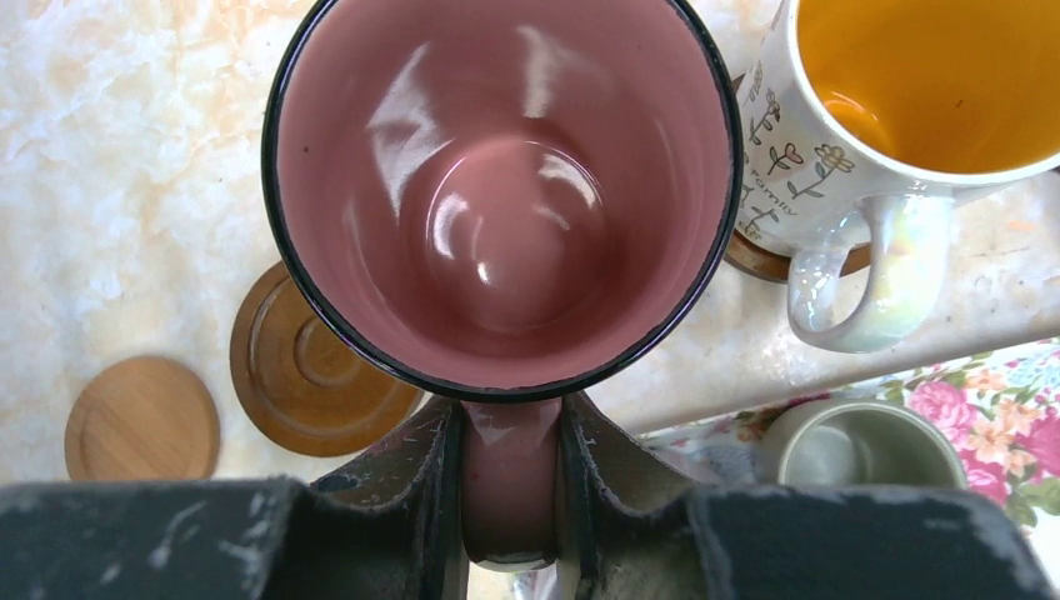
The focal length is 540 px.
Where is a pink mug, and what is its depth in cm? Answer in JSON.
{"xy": [501, 149], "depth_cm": 13.5}
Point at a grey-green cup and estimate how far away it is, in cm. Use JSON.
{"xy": [836, 443], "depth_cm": 24.2}
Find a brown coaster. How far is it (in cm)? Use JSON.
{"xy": [141, 425], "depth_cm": 29.4}
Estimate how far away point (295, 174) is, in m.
0.101
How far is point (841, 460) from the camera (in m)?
0.241
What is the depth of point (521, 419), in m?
0.107
